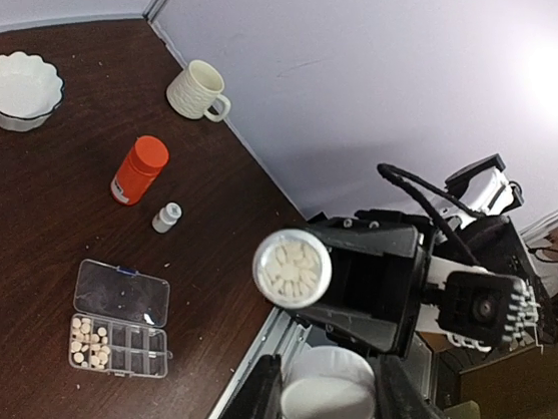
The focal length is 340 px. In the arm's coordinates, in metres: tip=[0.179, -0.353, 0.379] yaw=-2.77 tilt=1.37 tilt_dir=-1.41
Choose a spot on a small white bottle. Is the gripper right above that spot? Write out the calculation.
Small white bottle: pixel (169, 213)
Going straight down, the gripper lands at: (328, 372)
Offset right in the image ≈ -0.006 m
Offset up in the image ≈ 0.289 m
Image right, in the arm's axes = (cos(yaw), sin(yaw)) = (cos(-2.77), sin(-2.77)) = (-0.932, -0.363)
Image up, in the arm's axes = (-sin(yaw), cos(yaw)) = (0.363, -0.932)
Move = offset right × image right + offset up × image up = -0.006 × (-0.932, -0.363) + 0.289 × (0.363, -0.932) = (0.110, -0.267) m
Target = tip + move = (0.179, -0.353) + (0.110, -0.267) = (0.289, -0.620) m
Length of the move = √(0.110² + (-0.267)²) = 0.289 m
Lined up (within 0.02 m)? 0.289 ≥ 0.02, so no
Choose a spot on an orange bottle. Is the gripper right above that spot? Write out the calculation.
Orange bottle: pixel (147, 157)
Going straight down, the gripper lands at: (328, 372)
Offset right in the image ≈ -0.078 m
Offset up in the image ≈ 0.296 m
Image right, in the arm's axes = (cos(yaw), sin(yaw)) = (cos(-2.77), sin(-2.77)) = (-0.932, -0.363)
Image up, in the arm's axes = (-sin(yaw), cos(yaw)) = (0.363, -0.932)
Move = offset right × image right + offset up × image up = -0.078 × (-0.932, -0.363) + 0.296 × (0.363, -0.932) = (0.180, -0.248) m
Target = tip + move = (0.179, -0.353) + (0.180, -0.248) = (0.359, -0.601) m
Length of the move = √(0.180² + (-0.248)²) = 0.306 m
Lined up (within 0.02 m)? 0.306 ≥ 0.02, so no
